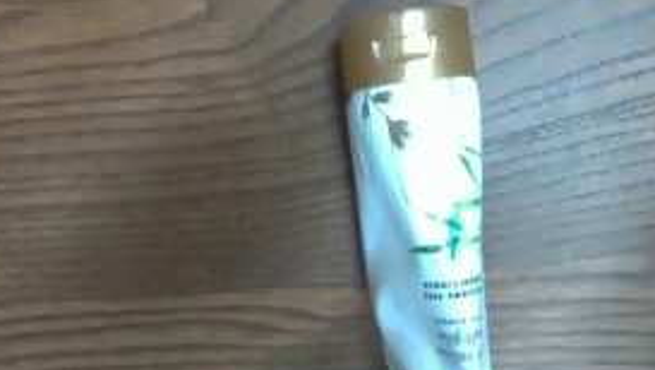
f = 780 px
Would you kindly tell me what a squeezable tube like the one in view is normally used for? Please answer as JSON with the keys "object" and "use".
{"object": "squeezable tube", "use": "holding and dispensing a cream, gel or similar product"}
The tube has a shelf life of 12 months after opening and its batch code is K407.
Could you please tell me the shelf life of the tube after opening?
The tube has a shelf life of 12 months after opening.
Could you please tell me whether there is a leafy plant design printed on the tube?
Yes, there is.
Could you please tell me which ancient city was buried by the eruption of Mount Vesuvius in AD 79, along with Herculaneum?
Pompeii
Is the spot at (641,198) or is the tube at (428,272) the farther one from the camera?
The spot at (641,198)
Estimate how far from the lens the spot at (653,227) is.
30.3 cm
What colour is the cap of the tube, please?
Gold
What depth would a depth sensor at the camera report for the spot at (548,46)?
30.4 cm
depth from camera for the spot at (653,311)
30.4 cm
